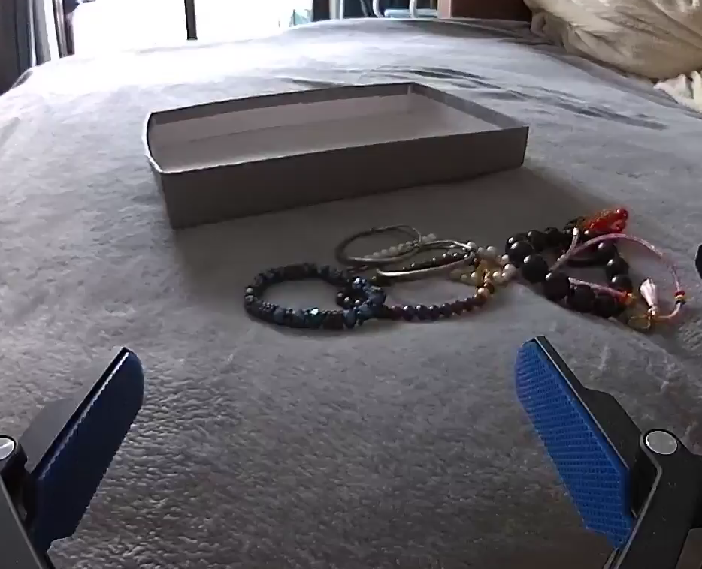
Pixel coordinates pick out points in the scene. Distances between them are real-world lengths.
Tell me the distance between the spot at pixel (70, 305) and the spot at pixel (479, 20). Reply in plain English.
The Euclidean distance from the spot at pixel (70, 305) to the spot at pixel (479, 20) measures 134.3 cm.
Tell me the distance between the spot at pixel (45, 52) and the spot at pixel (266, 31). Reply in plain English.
The Euclidean distance from the spot at pixel (45, 52) to the spot at pixel (266, 31) measures 177.0 cm.
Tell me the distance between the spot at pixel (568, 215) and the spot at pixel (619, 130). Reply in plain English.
The Euclidean distance from the spot at pixel (568, 215) to the spot at pixel (619, 130) measures 31.5 cm.
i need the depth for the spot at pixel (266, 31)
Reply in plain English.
Measured from the camera, the spot at pixel (266, 31) is 112.4 cm away.
